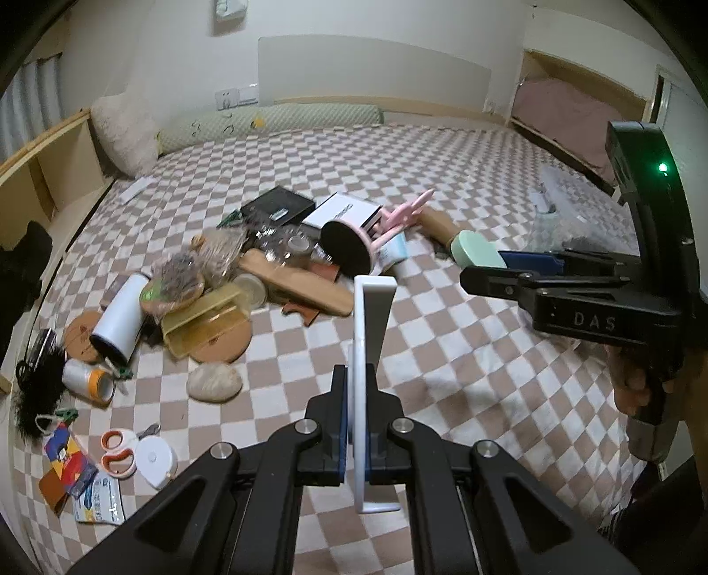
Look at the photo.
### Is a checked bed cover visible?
Yes.

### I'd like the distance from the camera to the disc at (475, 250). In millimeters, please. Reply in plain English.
The distance from the camera to the disc at (475, 250) is 174 mm.

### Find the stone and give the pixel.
(214, 383)

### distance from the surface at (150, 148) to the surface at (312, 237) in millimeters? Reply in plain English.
Taking depth into account, the surface at (150, 148) and the surface at (312, 237) are 769 mm apart.

